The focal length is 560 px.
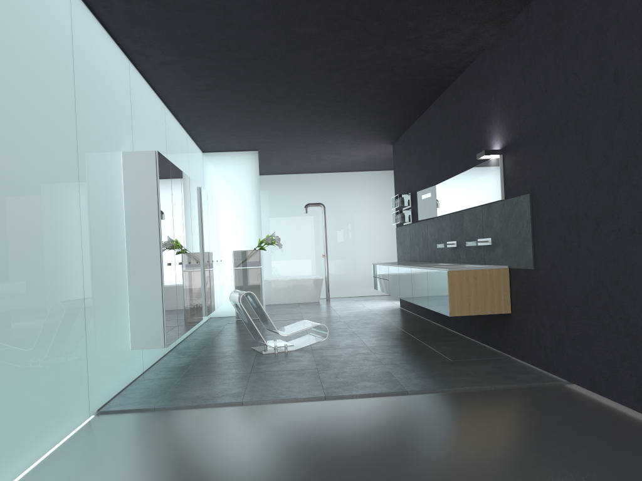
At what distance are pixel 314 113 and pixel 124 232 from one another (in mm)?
4617

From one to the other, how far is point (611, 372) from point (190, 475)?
339 centimetres

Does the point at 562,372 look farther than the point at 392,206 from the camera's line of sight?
No

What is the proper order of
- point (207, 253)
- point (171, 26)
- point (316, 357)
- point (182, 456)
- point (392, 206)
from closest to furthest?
point (182, 456) → point (171, 26) → point (316, 357) → point (207, 253) → point (392, 206)

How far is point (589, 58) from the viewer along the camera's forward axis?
466 centimetres

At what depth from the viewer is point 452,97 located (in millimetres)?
8349

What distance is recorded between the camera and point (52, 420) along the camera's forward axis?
4098 millimetres

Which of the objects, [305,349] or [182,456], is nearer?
[182,456]

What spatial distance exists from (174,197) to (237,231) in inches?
222

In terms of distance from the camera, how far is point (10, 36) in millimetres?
3720

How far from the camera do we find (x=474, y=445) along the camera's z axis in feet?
12.3

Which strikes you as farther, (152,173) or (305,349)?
(305,349)

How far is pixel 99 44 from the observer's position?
5.60m

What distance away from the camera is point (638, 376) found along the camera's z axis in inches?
165

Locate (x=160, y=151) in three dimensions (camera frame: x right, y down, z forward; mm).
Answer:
(-2376, -1496, 8246)

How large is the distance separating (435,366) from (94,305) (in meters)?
3.65

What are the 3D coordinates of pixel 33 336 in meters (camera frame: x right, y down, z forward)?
(-1.99, 0.58, 3.85)

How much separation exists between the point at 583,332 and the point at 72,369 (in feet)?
14.4

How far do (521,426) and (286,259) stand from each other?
12.8m

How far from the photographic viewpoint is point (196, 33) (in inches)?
238

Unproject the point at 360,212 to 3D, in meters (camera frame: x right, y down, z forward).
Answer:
(1.18, -1.21, 16.76)

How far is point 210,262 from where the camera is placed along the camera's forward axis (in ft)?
33.4

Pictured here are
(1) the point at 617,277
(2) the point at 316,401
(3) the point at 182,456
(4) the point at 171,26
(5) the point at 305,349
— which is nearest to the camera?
(3) the point at 182,456
